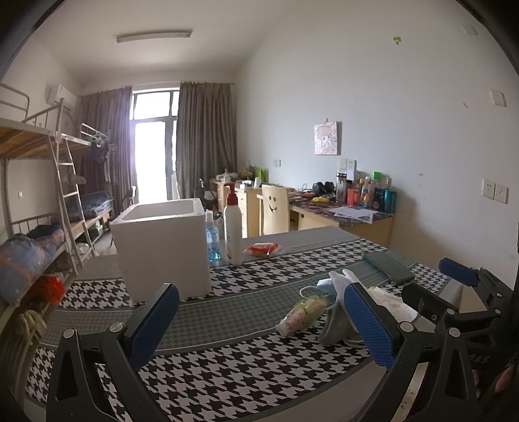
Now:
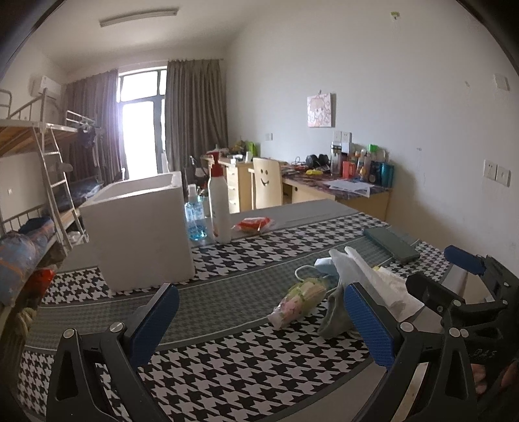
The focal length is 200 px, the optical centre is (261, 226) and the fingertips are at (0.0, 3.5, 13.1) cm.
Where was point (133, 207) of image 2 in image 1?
[158, 229]
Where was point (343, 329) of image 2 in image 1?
[340, 337]
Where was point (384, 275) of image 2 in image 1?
[378, 294]
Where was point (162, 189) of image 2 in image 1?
[187, 215]
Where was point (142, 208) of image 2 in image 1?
[166, 230]
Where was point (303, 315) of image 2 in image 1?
[305, 325]
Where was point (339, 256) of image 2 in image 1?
[337, 277]
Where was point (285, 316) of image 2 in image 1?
[290, 326]
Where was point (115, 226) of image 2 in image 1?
[142, 244]
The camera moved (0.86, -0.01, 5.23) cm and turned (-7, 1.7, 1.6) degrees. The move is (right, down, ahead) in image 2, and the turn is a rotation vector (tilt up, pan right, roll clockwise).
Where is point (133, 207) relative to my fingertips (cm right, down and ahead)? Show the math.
Same point in image 1: (158, 229)
Lens distortion: too large to triangulate
Depth by eye ~ 23.8 cm
Right of the camera ~ -17.8 cm
Down from the camera ~ -2.6 cm
From the fingertips = (right, down, depth) - fingertips = (-17.8, -2.6, 23.8) - (0.0, 3.5, 13.1) = (-17.8, -6.1, 10.7) cm
If I closed now, would that point be between the fingertips? no
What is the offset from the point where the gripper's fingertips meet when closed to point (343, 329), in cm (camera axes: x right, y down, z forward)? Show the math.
Same point in image 1: (340, 337)
Lens distortion: too large to triangulate
Depth by eye ~ 20.7 cm
Right of the camera ~ 10.1 cm
Down from the camera ~ 12.7 cm
From the fingertips = (right, down, depth) - fingertips = (10.1, 12.7, 20.7) - (0.0, 3.5, 13.1) = (10.1, 9.2, 7.6) cm
If I closed now, would that point be between the fingertips? no
